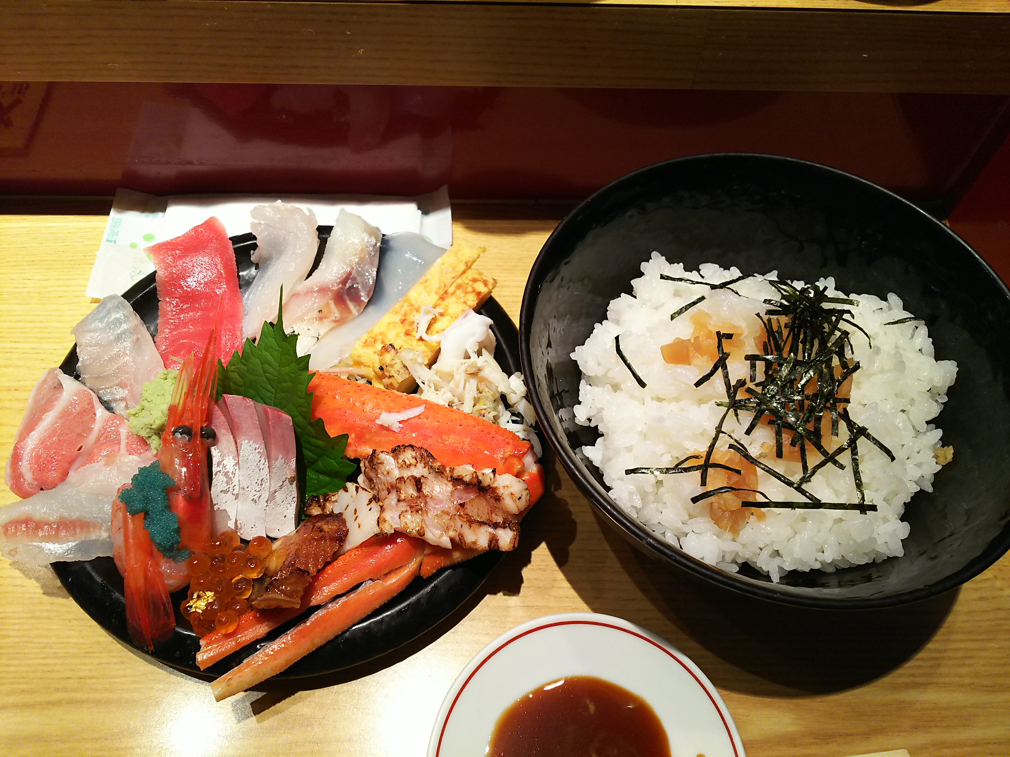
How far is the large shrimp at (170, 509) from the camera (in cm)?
30.0
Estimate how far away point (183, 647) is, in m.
0.328
